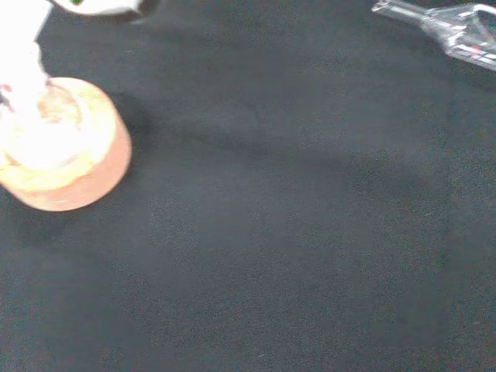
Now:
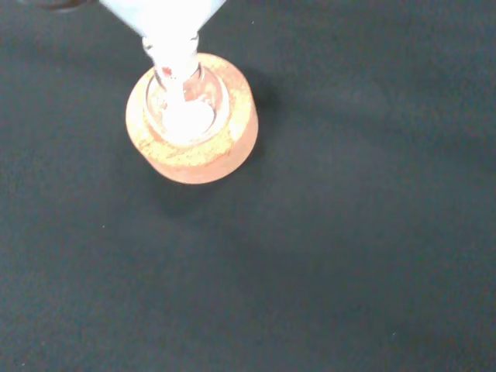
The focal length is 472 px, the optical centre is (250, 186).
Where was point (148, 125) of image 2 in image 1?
[2, 149]
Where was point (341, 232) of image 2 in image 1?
[210, 253]
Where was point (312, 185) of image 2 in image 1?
[183, 207]
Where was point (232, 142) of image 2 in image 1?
[93, 164]
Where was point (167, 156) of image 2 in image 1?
[23, 181]
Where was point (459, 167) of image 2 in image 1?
[324, 185]
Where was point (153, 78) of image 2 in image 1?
[7, 100]
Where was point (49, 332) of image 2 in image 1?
out of view
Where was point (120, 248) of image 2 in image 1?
out of view
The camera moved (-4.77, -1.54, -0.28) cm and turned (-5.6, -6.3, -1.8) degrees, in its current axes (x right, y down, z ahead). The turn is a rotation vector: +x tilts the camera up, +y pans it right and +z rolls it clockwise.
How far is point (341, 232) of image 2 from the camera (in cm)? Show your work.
Same point in image 1: (210, 253)
Lens distortion: small
Corrected for the turn = (210, 253) rotated by (5.6, 6.3, 1.8) degrees = (261, 206)
Disparity in x = 261 - 341 = -80 px
Pixels from centre = 261 - 250 = 11 px
Depth = (focal length * move right - pixels from centre * move ahead) / disparity = (472 * (-4.77) - 11 * (-0.28)) / (-80) = (-2251.44 - (-3.08)) / (-80) = -2248.36 / (-80) = 28.1 cm
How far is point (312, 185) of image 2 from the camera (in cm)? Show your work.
Same point in image 1: (183, 207)
Lens distortion: small
Corrected for the turn = (183, 207) rotated by (5.6, 6.3, 1.8) degrees = (235, 160)
Disparity in x = 235 - 312 = -77 px
Pixels from centre = 235 - 250 = -15 px
Depth = (focal length * move right - pixels from centre * move ahead) / disparity = (472 * (-4.77) - (-15) * (-0.28)) / (-77) = (-2251.44 - 4.2) / (-77) = -2255.64 / (-77) = 29.3 cm
